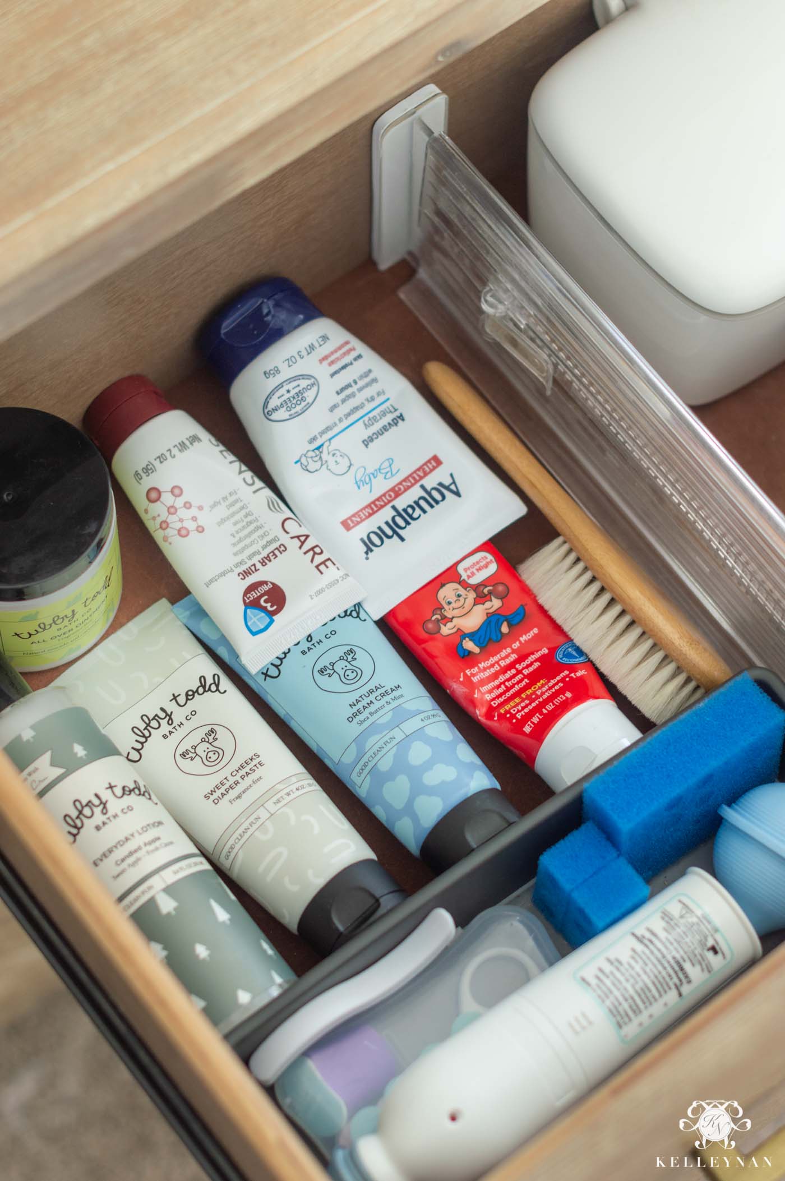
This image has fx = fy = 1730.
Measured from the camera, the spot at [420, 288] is 713 mm away.
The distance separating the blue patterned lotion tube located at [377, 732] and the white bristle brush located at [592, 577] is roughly 105 mm.
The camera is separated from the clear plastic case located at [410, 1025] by 569 mm.
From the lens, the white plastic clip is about 664 mm away.
